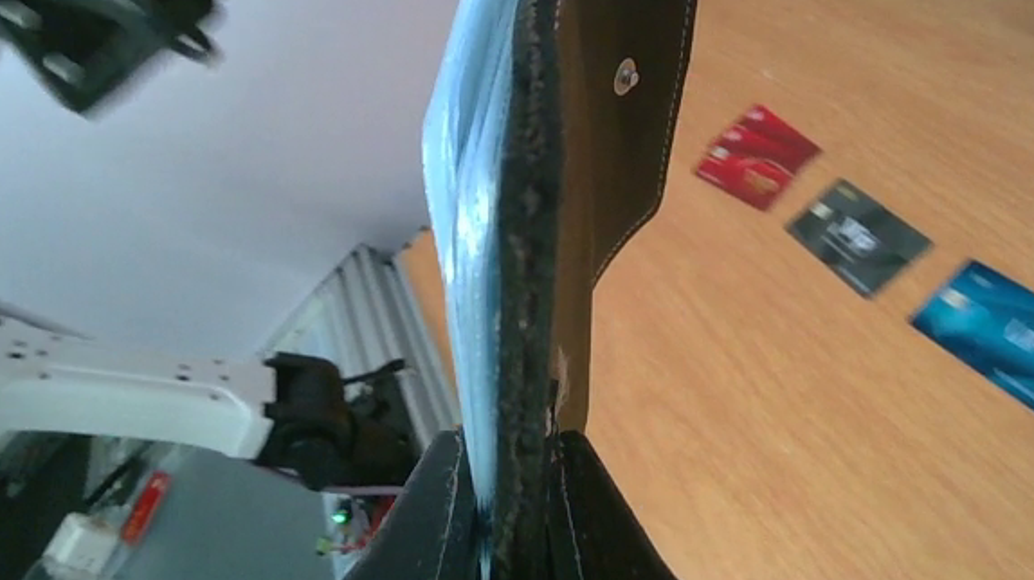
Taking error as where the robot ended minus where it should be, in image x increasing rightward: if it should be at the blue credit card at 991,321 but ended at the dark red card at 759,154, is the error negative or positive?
negative

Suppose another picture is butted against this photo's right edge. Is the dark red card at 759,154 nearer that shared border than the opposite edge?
yes

